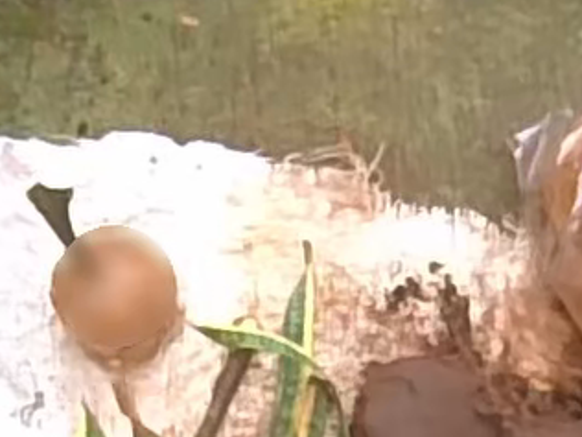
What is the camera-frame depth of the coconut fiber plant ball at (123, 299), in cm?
85.4
